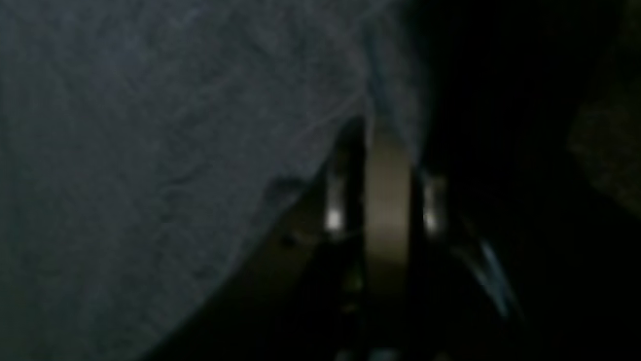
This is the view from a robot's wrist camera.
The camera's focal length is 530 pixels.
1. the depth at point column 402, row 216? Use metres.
0.087
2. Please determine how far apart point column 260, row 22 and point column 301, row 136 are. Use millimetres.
34
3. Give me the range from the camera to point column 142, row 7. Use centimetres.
19.0
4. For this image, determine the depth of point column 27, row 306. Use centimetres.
28.9
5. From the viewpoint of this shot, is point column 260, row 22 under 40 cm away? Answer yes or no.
Yes
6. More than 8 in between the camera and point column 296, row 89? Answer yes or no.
No
